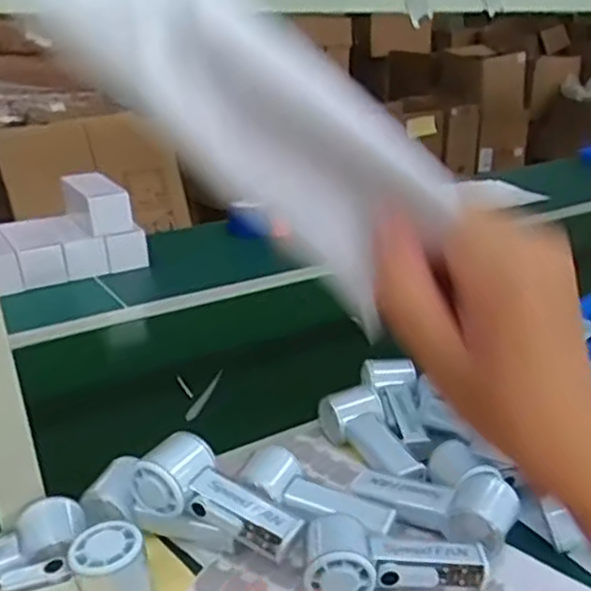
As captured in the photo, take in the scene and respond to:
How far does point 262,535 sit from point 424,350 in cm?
39.4

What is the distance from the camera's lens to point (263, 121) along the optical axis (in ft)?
0.863

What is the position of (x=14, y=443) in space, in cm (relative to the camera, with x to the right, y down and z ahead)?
(-23.6, 12.6, 60.8)

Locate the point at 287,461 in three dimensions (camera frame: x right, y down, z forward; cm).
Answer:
(-0.7, 15.7, 65.8)

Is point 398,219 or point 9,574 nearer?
point 398,219

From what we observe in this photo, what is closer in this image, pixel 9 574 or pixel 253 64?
pixel 253 64

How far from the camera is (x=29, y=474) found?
0.619 metres

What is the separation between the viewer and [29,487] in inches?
24.44

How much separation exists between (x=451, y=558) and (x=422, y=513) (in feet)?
0.208

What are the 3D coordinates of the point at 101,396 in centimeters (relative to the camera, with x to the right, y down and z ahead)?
(-26.8, 14.1, 99.8)

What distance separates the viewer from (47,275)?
1.265 m

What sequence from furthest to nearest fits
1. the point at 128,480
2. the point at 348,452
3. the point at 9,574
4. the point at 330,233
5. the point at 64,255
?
the point at 64,255 > the point at 348,452 > the point at 128,480 > the point at 9,574 > the point at 330,233

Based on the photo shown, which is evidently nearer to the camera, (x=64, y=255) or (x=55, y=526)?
(x=55, y=526)

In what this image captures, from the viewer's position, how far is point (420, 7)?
2.429ft

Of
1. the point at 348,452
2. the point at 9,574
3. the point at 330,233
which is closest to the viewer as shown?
the point at 330,233

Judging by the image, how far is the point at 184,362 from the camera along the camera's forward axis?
99.8 centimetres

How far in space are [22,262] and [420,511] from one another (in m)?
0.877

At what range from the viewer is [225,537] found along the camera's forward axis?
617mm

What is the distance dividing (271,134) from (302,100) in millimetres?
17

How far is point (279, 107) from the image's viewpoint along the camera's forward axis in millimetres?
259

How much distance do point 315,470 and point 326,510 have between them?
111 mm

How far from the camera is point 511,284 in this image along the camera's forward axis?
8.84 inches

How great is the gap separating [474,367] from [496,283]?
0.098 ft
